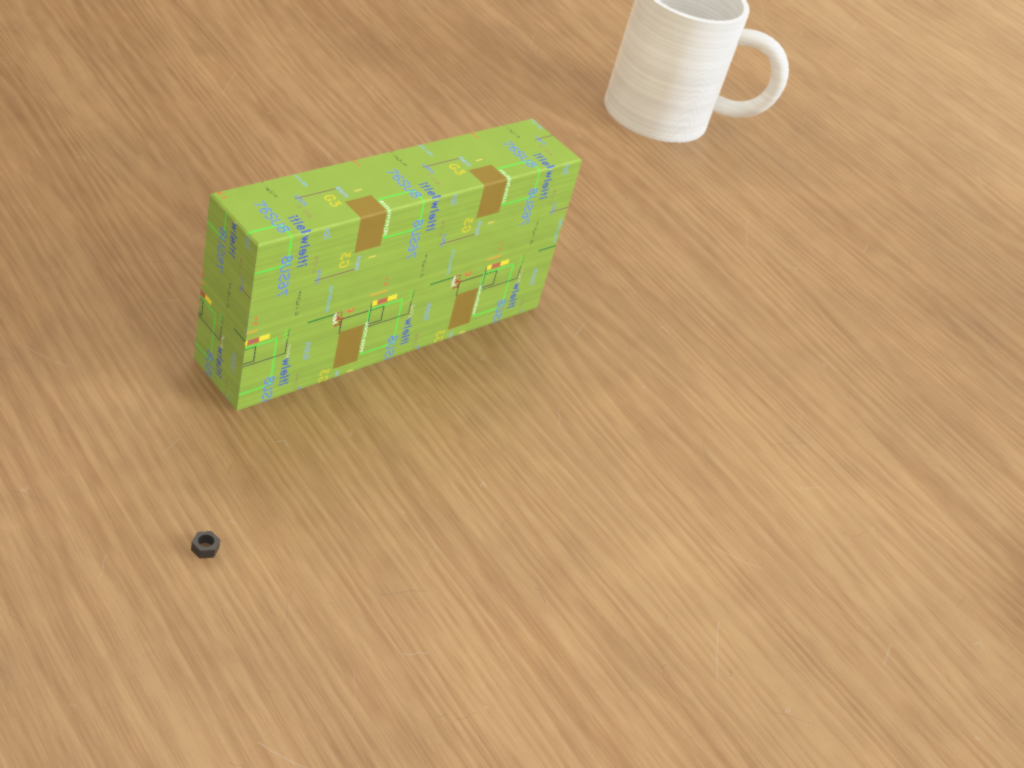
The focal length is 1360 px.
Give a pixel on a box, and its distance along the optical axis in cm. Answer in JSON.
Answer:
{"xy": [377, 257], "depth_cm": 58.3}

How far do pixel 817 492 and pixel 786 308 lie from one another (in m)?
0.14

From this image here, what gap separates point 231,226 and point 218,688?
182 millimetres

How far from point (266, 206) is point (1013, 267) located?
495mm

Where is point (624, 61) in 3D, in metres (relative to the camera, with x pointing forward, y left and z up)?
(0.837, -0.069, 0.199)

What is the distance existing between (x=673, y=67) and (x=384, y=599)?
16.60 inches

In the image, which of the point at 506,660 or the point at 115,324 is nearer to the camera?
the point at 506,660

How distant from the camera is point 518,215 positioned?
0.63 metres

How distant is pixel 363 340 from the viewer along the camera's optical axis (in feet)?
2.02

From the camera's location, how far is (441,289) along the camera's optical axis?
62.8cm

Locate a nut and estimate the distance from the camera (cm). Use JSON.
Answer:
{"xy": [208, 539], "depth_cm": 53.1}

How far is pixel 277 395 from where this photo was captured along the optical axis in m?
0.60

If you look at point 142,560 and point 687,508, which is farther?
point 687,508

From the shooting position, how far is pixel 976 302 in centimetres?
79.2

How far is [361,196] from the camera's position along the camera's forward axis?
57.1cm

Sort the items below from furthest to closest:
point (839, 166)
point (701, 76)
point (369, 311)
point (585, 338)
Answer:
1. point (839, 166)
2. point (701, 76)
3. point (585, 338)
4. point (369, 311)

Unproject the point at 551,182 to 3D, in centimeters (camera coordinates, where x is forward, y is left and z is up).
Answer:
(63.0, -1.8, 9.4)

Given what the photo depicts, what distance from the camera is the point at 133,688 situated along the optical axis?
0.48 m

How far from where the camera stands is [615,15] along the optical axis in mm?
967
